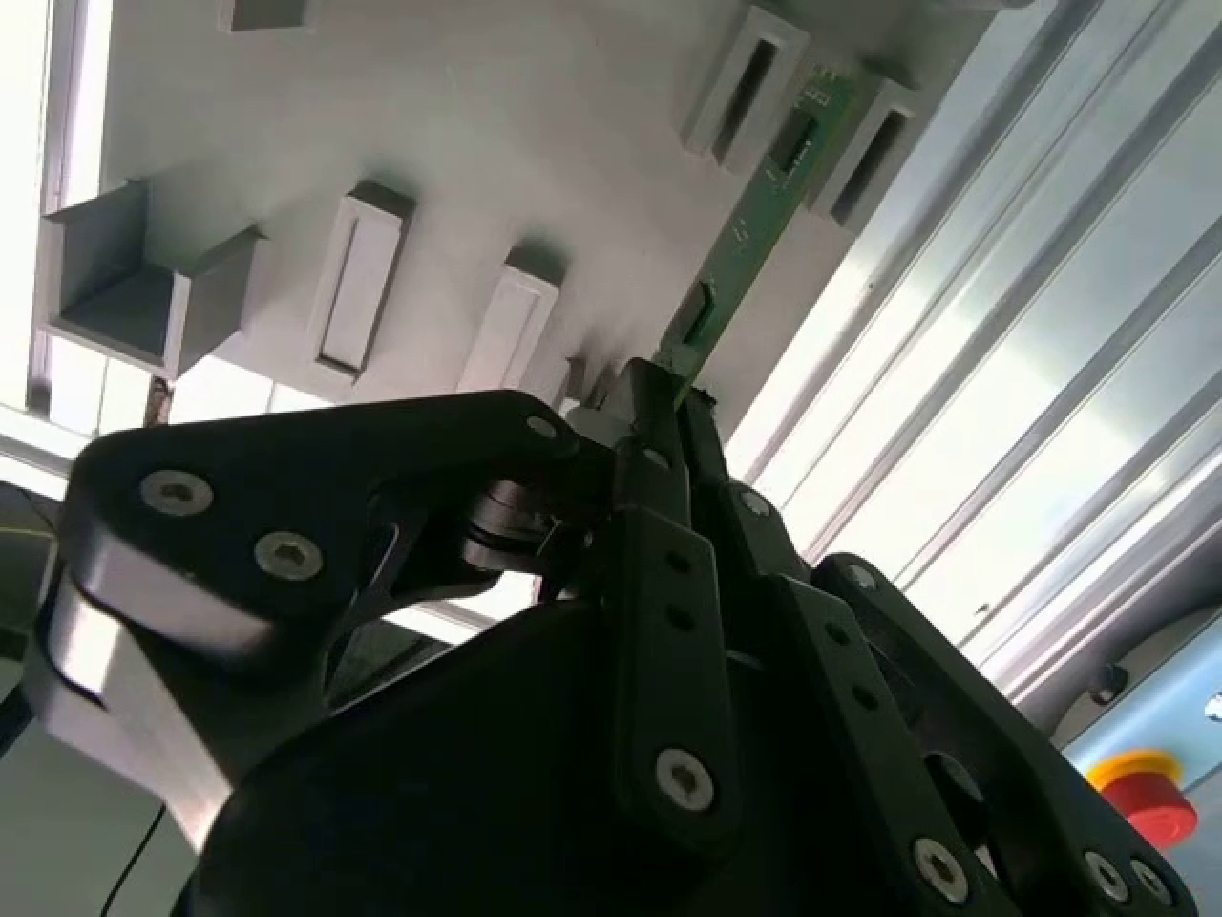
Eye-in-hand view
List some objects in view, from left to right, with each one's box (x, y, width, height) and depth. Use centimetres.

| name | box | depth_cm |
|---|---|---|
| gray open box | [36, 181, 224, 199] | 21.2 |
| gray rectangular slot holder | [309, 181, 105, 203] | 21.0 |
| gray rectangular slot holder | [682, 4, 128, 168] | 18.4 |
| gray rectangular slot holder | [808, 73, 112, 162] | 18.7 |
| red emergency stop button | [1088, 751, 109, 99] | 27.6 |

